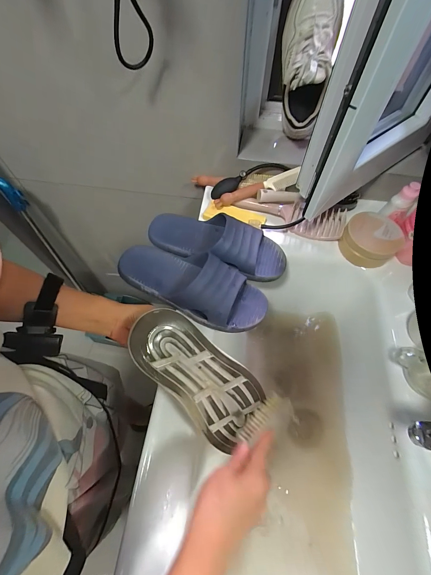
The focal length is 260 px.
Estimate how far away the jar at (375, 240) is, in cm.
52.5
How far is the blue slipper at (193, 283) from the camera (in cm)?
46.4
